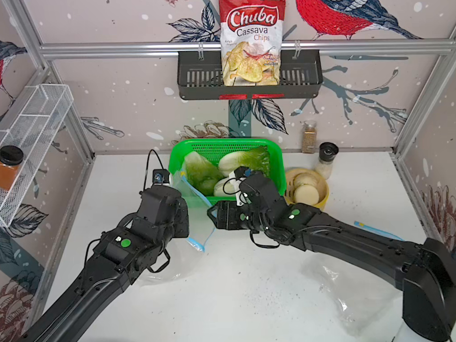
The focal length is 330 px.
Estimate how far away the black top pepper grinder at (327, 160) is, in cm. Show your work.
Physical size ≈ 12.5 cm
Endpoints: (325, 178), (329, 141)
Size in pixels = √((329 - 325)² + (178 - 141)²) = 37 px
Depth = focal length · physical size / size in pixels = 330 · 12.5 / 37 = 111.5 cm
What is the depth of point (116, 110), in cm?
114.6
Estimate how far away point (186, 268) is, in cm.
88.5
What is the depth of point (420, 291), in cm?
43.9
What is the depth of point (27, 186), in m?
0.739
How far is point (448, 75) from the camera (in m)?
1.003
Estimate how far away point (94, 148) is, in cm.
126.8
